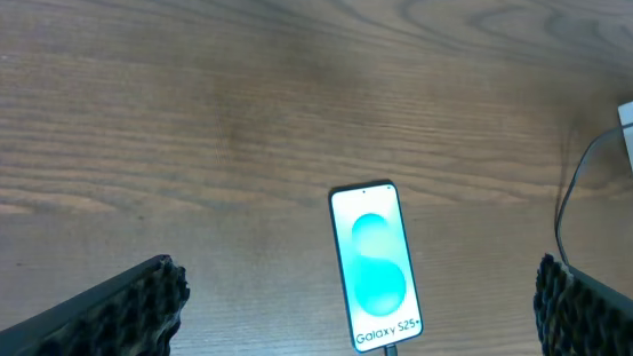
**Question:** How far into the scene is the phone, counting from the camera?
(A) 26.2 cm (B) 37.7 cm
**Answer:** (B)

**Question:** My fingers vs the phone: how far apart, left to right (cm)?
**Answer:** right by 1.2 cm

